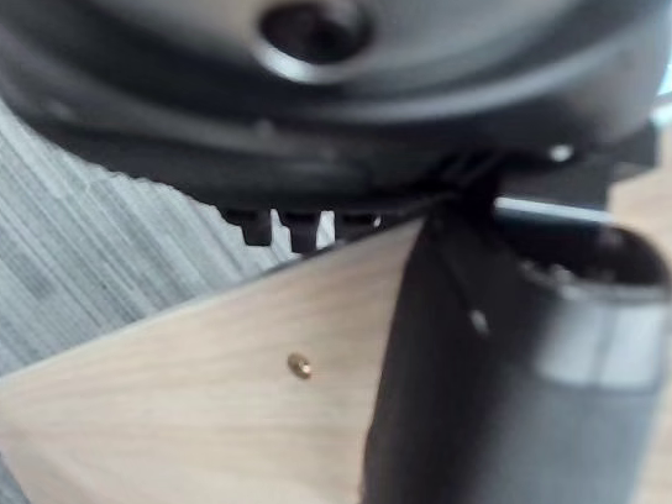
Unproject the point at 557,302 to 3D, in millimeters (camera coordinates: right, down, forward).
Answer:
(23, 5, 39)

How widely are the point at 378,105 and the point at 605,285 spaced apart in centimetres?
3.3

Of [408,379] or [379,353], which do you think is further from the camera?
[379,353]

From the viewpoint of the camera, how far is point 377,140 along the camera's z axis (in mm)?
50

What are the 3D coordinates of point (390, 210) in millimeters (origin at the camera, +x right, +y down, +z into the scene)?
(10, -7, 65)

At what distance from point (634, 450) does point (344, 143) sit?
0.164ft

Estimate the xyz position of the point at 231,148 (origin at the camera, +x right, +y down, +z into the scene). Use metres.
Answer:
(-0.015, -0.014, 0.052)

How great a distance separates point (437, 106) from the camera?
47mm

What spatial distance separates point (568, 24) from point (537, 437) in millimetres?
47

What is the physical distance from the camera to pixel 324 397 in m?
0.09

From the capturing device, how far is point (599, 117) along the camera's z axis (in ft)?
0.16

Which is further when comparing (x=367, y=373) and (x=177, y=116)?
(x=367, y=373)

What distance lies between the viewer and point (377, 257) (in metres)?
0.07

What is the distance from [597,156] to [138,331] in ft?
0.53

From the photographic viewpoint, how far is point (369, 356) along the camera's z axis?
3.10 inches

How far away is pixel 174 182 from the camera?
0.06 meters

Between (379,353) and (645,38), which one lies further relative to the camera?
(379,353)

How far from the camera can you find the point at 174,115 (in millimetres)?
49

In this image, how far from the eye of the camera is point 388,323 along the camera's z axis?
73mm

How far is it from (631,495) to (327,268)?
5.6 centimetres
